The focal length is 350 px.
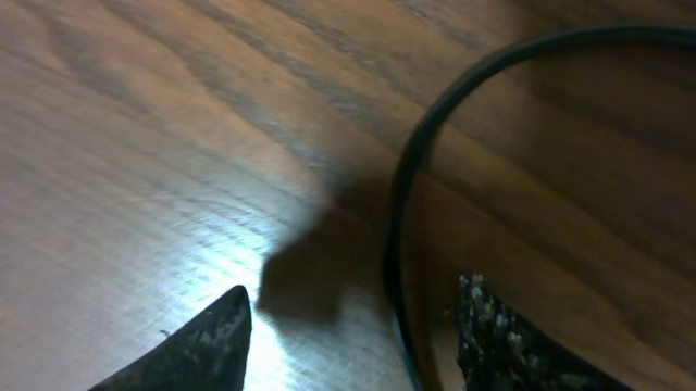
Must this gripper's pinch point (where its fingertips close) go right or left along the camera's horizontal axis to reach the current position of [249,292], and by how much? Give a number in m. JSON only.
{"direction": "left", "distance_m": 0.028}

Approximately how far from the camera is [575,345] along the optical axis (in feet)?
0.317

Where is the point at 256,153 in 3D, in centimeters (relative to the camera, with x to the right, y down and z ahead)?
(-2.5, -1.1, 10.1)

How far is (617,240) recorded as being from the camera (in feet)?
0.304

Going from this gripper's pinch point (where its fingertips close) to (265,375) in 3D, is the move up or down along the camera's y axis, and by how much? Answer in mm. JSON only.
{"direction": "down", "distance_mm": 21}

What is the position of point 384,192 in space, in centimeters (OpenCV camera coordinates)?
(1.1, 0.0, 9.8)

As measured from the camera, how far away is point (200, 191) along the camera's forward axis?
104 millimetres

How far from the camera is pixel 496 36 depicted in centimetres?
9.1

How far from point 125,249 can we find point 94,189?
0.021 m

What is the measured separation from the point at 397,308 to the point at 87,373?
4.04 inches

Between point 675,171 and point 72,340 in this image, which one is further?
point 72,340

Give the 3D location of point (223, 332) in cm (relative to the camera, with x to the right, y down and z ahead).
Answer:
(-2.9, 3.3, 8.3)

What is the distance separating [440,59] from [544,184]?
43 millimetres

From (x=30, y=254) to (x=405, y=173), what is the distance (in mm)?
120

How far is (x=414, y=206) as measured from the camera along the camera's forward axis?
0.097m

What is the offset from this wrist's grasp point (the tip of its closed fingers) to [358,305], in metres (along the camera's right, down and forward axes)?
(0.004, -0.002, 0.007)

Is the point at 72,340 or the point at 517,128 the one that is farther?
the point at 72,340

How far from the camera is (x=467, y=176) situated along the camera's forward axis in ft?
0.313

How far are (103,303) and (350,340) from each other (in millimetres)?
79

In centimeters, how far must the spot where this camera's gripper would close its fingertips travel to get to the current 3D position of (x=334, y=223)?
2.7

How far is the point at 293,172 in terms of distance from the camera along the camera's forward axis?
100 millimetres

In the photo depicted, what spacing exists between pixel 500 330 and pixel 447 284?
0.077ft

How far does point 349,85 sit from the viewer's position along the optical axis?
0.096 m

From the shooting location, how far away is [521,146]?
9.3 centimetres

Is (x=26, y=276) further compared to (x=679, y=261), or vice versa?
(x=26, y=276)
